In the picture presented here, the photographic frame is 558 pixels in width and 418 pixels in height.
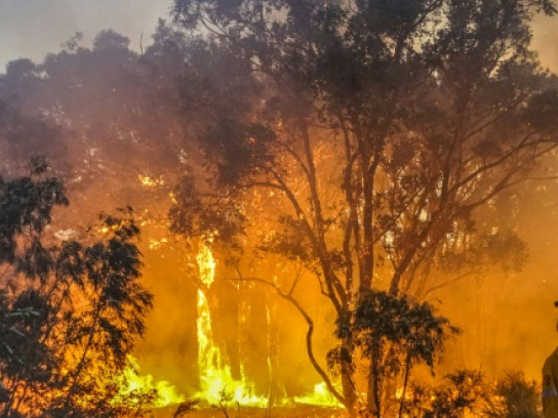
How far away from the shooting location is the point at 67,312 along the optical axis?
11132mm

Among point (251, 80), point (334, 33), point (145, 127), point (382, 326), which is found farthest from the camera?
point (145, 127)

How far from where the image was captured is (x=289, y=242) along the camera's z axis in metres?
18.8

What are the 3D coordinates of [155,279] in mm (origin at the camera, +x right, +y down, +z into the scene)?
(-7325, 4174, 35721)

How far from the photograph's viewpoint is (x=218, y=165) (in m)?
18.5

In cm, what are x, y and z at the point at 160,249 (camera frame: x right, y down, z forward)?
(-650, 222, 3301)

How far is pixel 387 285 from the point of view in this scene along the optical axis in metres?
26.1

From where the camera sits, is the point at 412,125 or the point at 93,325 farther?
the point at 412,125

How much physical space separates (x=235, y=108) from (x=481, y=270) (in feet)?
38.3

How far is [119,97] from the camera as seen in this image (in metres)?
30.3

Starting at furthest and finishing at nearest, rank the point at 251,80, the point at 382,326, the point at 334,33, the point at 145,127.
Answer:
1. the point at 145,127
2. the point at 251,80
3. the point at 334,33
4. the point at 382,326

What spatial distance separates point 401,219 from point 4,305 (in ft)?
42.9

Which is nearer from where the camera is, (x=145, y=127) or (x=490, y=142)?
(x=490, y=142)

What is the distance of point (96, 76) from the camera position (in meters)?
32.2

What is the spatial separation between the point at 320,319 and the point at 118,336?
22.8 m

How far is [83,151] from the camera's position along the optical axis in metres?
30.1

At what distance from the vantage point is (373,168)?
1804cm

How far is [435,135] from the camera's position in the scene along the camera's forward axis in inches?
726

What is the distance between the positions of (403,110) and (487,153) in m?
3.21

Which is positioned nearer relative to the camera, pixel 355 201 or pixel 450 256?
pixel 355 201

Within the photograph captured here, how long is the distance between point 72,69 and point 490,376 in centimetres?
2693

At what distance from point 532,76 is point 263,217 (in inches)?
489

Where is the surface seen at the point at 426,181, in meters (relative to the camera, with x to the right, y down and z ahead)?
(4.72, -0.87, 18.69)
